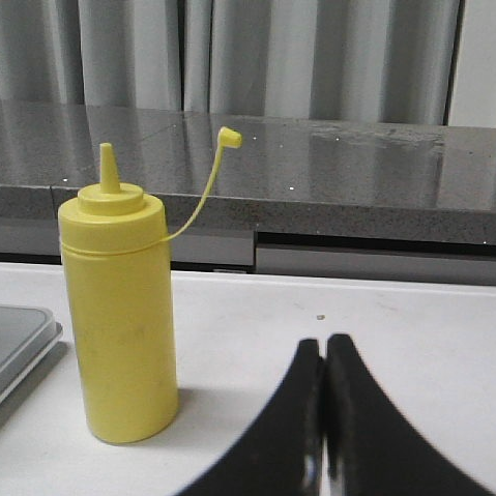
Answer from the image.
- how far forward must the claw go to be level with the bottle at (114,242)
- 7.0 inches.
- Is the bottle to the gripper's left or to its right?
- Left.
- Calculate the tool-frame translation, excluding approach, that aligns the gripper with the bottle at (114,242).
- Left: 4.9 inches, down: 1.4 inches.
